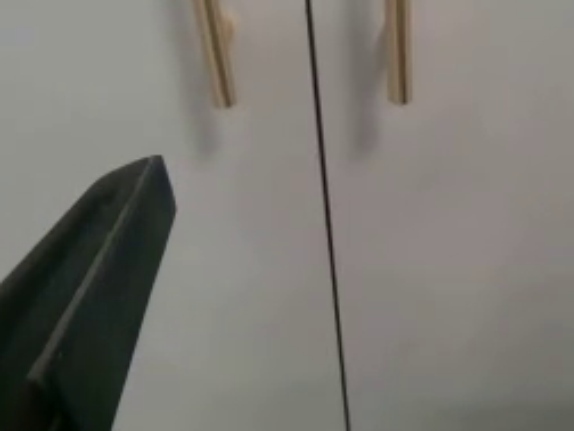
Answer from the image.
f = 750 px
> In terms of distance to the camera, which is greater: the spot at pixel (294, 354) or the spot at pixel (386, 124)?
the spot at pixel (294, 354)
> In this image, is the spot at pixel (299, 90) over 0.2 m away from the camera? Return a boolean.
true
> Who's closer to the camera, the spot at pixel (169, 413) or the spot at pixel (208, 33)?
the spot at pixel (208, 33)
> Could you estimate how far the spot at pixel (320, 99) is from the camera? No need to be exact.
0.37 m
